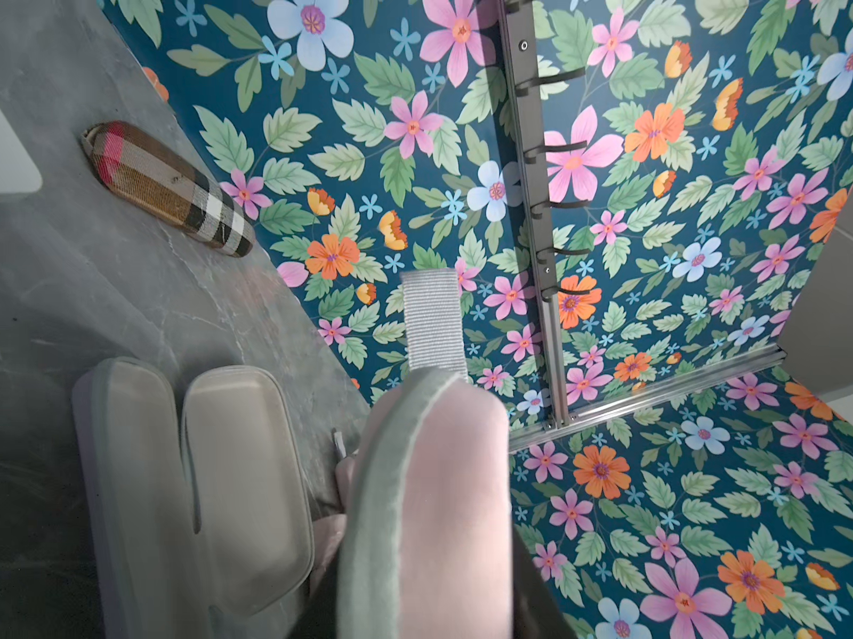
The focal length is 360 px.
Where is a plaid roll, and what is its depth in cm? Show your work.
Location: (165, 189)
Opposite edges: (152, 214), (186, 161)
Span in the image = √((186 − 152)² + (214 − 161)²) = 63 px
Real span ≈ 5.2 cm
Depth = focal length × real span / span in the image = 360 × 5.2 / 63 = 29.7 cm
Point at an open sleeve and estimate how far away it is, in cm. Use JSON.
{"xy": [192, 470], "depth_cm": 27.1}
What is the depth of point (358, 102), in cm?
42.9
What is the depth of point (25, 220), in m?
0.21
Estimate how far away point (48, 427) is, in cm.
19.0
